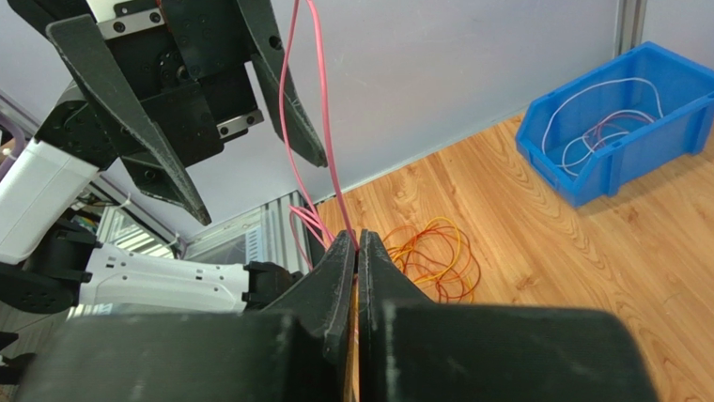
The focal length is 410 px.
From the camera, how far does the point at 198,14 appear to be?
237 millimetres

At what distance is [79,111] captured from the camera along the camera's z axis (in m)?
0.317

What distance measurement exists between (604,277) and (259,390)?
62.3cm

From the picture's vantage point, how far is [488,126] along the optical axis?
0.860 m

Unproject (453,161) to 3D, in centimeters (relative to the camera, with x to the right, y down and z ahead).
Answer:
(18.5, -7.7, 77.3)

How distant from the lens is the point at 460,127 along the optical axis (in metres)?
0.857

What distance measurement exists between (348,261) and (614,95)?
72.7 cm

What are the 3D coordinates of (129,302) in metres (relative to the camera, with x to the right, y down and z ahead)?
(-0.287, 0.128, 0.510)

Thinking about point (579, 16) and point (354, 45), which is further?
point (579, 16)

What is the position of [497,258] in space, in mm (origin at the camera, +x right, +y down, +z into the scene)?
(215, 88, 620)

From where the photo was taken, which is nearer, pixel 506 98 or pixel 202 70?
pixel 202 70

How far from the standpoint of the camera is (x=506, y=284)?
0.590 metres

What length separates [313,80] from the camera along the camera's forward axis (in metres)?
0.712

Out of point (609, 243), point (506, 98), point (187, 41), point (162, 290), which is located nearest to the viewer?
point (187, 41)

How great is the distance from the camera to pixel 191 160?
0.267 metres

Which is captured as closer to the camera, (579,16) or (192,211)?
(192,211)

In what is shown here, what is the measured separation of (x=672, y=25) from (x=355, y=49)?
0.540 metres

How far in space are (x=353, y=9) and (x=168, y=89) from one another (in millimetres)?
469

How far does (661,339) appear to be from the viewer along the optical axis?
47.9 centimetres

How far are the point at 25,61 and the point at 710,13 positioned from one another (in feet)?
3.384

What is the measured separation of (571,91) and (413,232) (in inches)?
13.37

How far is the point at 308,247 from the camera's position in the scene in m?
0.789

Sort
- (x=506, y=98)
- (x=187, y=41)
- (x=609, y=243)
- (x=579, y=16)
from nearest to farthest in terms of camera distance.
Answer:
(x=187, y=41) < (x=609, y=243) < (x=579, y=16) < (x=506, y=98)
